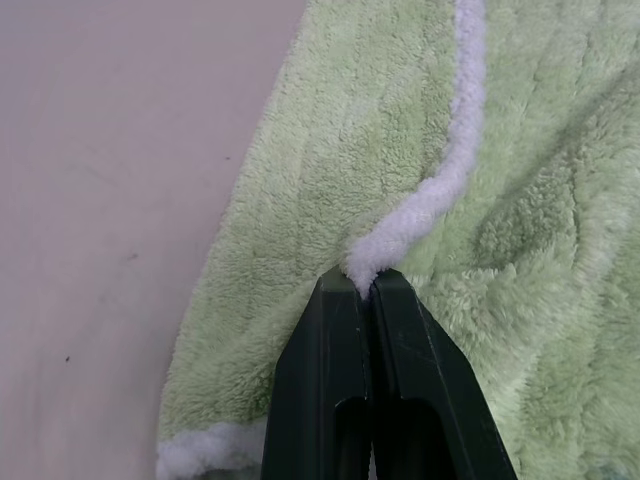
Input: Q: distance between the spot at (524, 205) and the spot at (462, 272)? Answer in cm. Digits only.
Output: 2.1
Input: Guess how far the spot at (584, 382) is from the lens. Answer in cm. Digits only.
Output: 8.1
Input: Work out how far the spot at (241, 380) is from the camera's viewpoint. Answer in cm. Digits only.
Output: 8.6
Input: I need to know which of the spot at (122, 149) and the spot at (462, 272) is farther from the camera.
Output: spot at (122, 149)
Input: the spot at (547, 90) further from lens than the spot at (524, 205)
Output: yes
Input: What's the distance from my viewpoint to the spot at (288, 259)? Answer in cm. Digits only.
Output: 10.7
